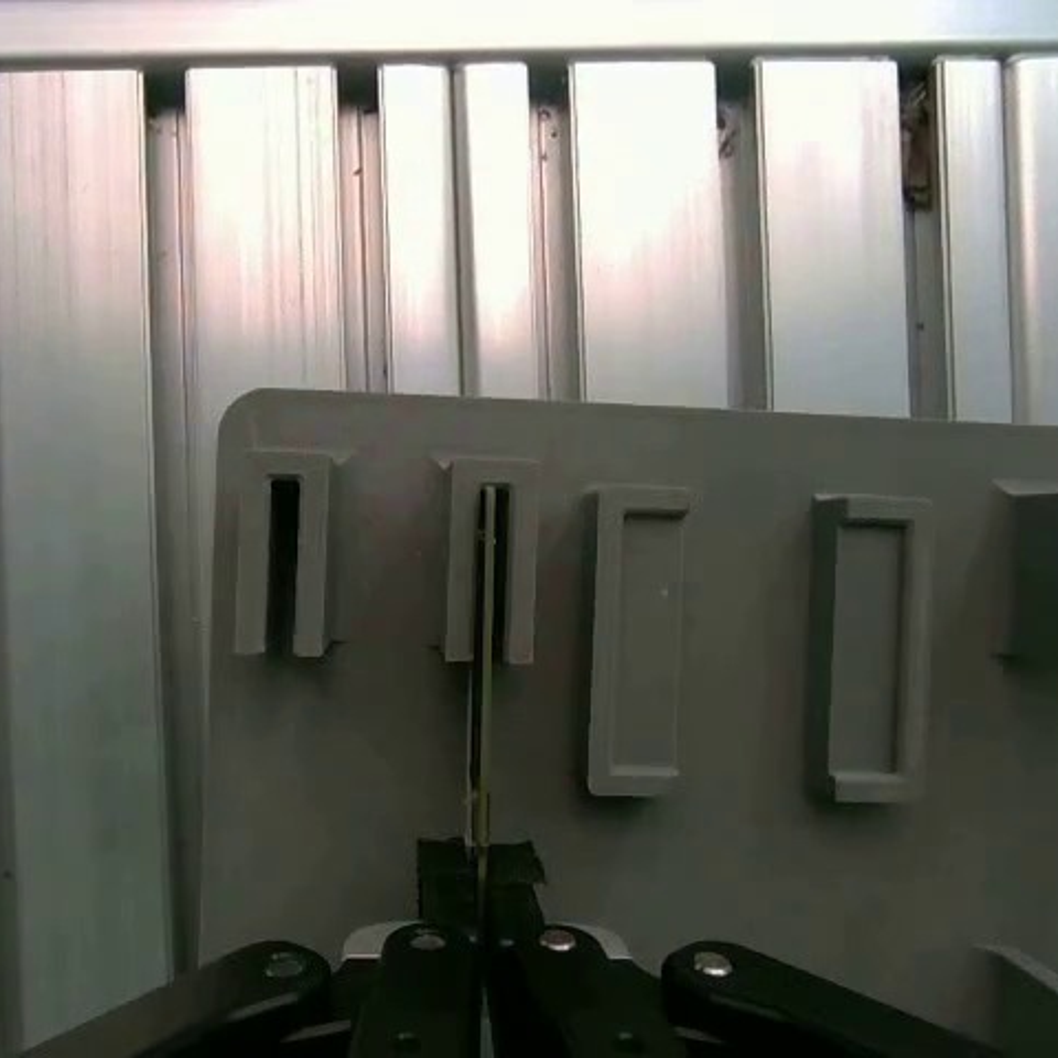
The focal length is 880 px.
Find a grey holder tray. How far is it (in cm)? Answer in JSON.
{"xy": [810, 704], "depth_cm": 17.1}
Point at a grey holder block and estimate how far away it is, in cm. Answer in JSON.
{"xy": [638, 523], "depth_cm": 16.5}
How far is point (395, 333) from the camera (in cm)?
18.0
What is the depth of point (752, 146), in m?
0.185
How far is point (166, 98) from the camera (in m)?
0.182
